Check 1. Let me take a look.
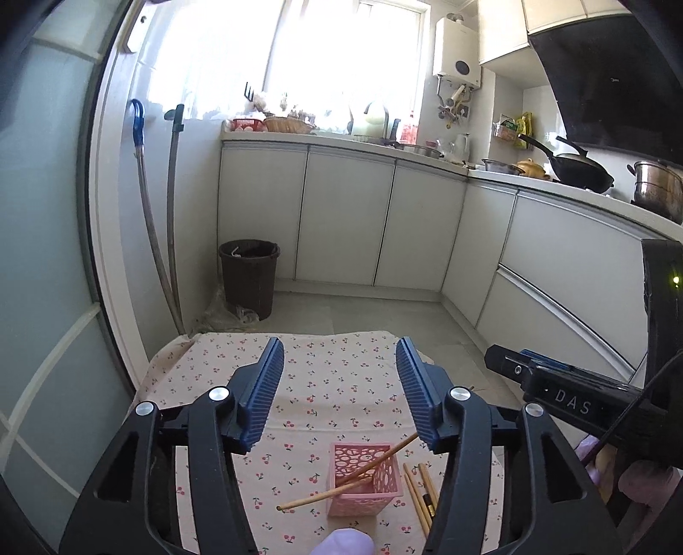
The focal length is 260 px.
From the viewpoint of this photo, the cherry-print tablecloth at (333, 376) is 50 cm away.
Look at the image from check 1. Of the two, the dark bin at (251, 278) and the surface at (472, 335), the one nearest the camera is the dark bin at (251, 278).
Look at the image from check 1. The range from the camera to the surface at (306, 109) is 150 cm.
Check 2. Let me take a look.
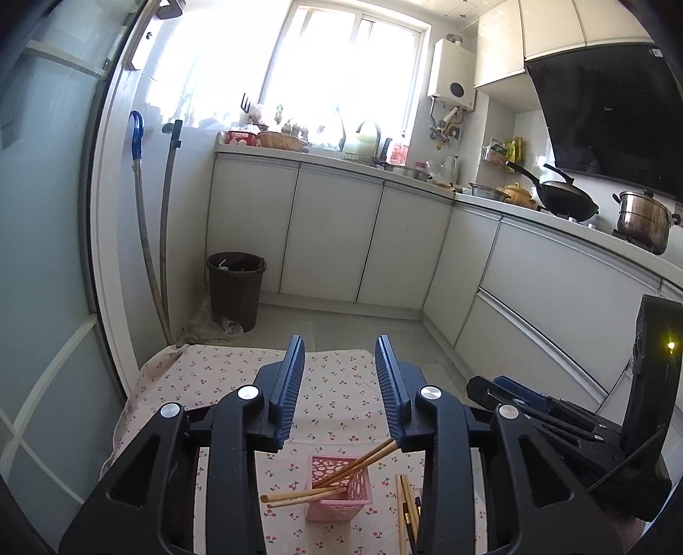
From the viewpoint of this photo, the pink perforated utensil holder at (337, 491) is 27 cm away.
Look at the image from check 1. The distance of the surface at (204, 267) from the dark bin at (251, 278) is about 25 cm.
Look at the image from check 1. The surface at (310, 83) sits 145 cm from the camera.
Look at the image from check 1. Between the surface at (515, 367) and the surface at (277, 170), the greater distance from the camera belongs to the surface at (277, 170).
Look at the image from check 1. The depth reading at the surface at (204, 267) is 103 cm.
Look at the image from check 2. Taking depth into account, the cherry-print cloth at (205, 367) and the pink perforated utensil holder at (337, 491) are 39 cm apart.
